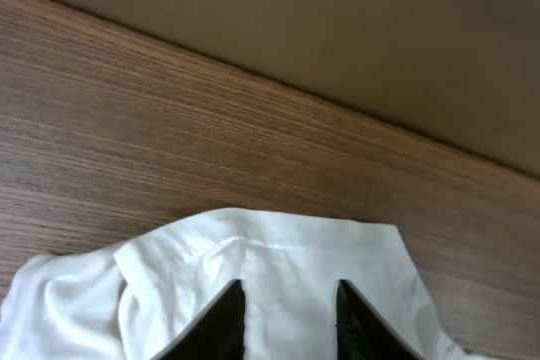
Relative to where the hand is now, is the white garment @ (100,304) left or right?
left
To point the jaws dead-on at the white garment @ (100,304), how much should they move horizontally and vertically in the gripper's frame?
left 0.091 metres; down 0.048 metres
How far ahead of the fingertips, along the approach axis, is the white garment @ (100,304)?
0.040 metres
